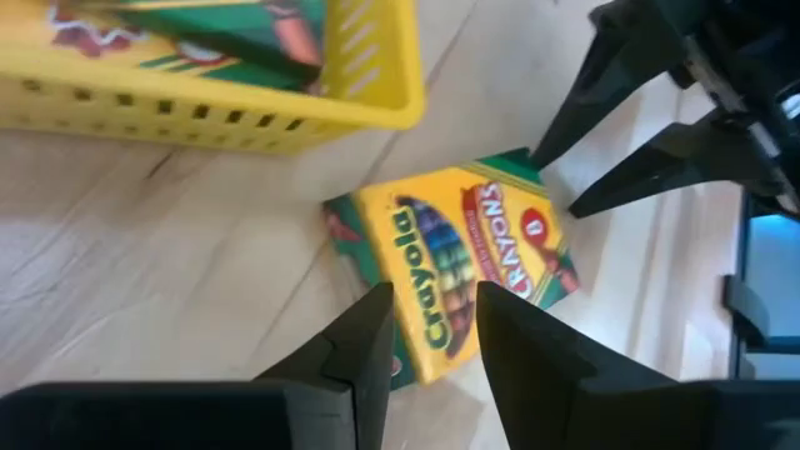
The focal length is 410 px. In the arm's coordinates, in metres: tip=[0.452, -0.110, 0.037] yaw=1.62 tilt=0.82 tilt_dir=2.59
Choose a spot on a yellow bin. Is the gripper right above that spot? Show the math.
Yellow bin: pixel (68, 95)
Going straight down, the gripper lands at: (372, 312)
Gap right in the image: about -0.088 m
Gap up in the image: about 0.038 m
Image right, in the arm's axes = (cos(yaw), sin(yaw)) = (cos(1.62), sin(1.62)) = (-0.049, 0.999)
Image up, in the arm's axes = (-sin(yaw), cos(yaw)) = (-0.999, -0.049)
Move = gap right * image right + gap up * image up = -0.088 * (-0.049, 0.999) + 0.038 * (-0.999, -0.049) = (-0.034, -0.090) m
Goal = tip + move = (0.452, -0.110) + (-0.034, -0.090) = (0.418, -0.200) m
Length of the move = sqrt((-0.034)^2 + (-0.090)^2) = 0.096 m
Lined up (within 0.02 m)? 0.096 >= 0.02, so no
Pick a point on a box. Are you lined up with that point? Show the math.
Box: pixel (454, 226)
Going straight down, the gripper lands at: (372, 312)
Gap right in the image: about 0.028 m
Gap up in the image: about 0.032 m
Image right, in the arm's axes = (cos(yaw), sin(yaw)) = (cos(1.62), sin(1.62)) = (-0.049, 0.999)
Image up, in the arm's axes = (-sin(yaw), cos(yaw)) = (-0.999, -0.049)
Move = gap right * image right + gap up * image up = 0.028 * (-0.049, 0.999) + 0.032 * (-0.999, -0.049) = (-0.033, 0.026) m
Goal = tip + move = (0.452, -0.110) + (-0.033, 0.026) = (0.419, -0.084) m
Length of the move = sqrt((-0.033)^2 + 0.026^2) = 0.042 m
Lined up (within 0.02 m)? 0.042 >= 0.02, so no
